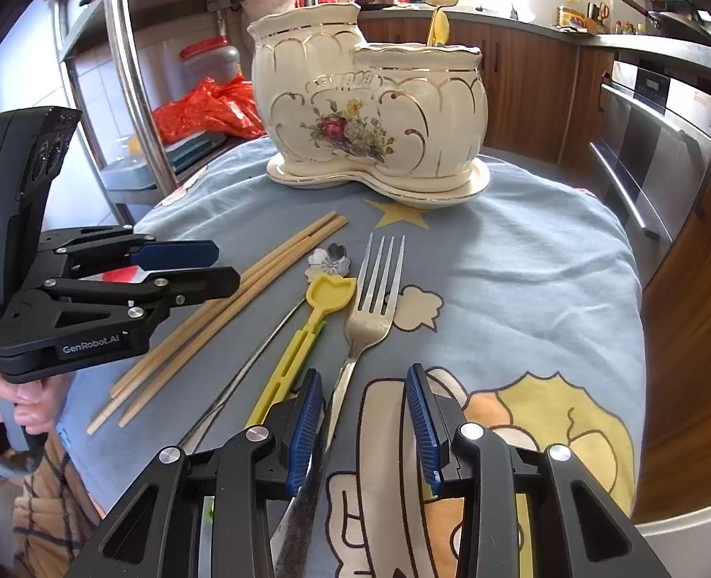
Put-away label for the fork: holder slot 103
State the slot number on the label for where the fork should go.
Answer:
The fork should go in holder slot 103.
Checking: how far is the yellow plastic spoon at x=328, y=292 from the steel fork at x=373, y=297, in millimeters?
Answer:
24 mm.
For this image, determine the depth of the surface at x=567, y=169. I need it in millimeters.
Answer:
1006 mm.
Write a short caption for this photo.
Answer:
Black grippers reach toward utensils laid out on a blue patterned cloth in a kitchen.
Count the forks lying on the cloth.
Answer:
One fork.
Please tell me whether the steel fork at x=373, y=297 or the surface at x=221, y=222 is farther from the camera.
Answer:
The surface at x=221, y=222.
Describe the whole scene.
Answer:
A table covered with a blue cartoon-print cloth holds wooden chopsticks, a metal fork, a yellow plastic spoon and a metal utensil with a flower-shaped end, with a cream ceramic holder standing behind them. Black gripper jaws with blue pads reach in from the bottom, and another black gripper is held at the left. Wooden kitchen cabinets, a counter and a metal shelf are in the background.
